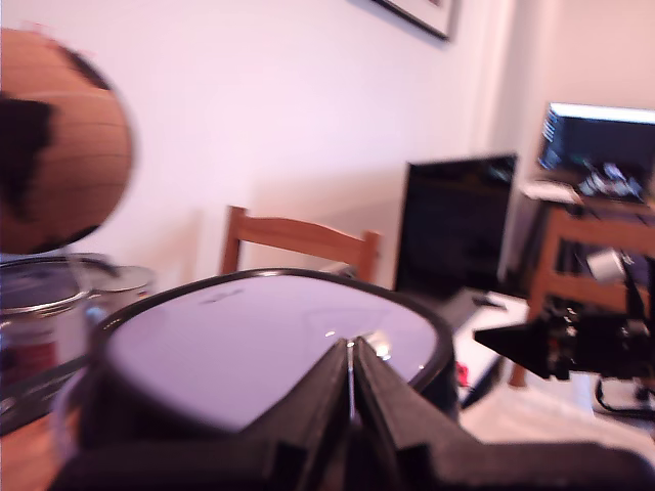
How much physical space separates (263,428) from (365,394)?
0.03 meters

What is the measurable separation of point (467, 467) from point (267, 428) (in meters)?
0.04

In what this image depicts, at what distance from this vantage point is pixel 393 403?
9.2 cm

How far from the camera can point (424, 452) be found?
0.194 feet

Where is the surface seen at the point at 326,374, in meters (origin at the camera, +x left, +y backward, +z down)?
(0.001, -0.106, 0.030)

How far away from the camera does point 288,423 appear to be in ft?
0.28

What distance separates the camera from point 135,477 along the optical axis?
0.177 ft

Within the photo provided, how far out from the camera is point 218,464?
0.06 metres

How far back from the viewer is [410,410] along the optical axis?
0.09 m

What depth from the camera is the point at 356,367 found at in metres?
0.11

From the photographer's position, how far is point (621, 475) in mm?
51

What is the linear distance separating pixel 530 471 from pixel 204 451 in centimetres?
3.8

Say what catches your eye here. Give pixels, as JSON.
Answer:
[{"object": "small metallic bump", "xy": [379, 345]}, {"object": "dark monitor", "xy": [454, 220]}, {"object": "brown globe", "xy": [61, 138]}]

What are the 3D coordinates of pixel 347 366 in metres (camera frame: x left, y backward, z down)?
(-0.004, -0.113, 0.030)
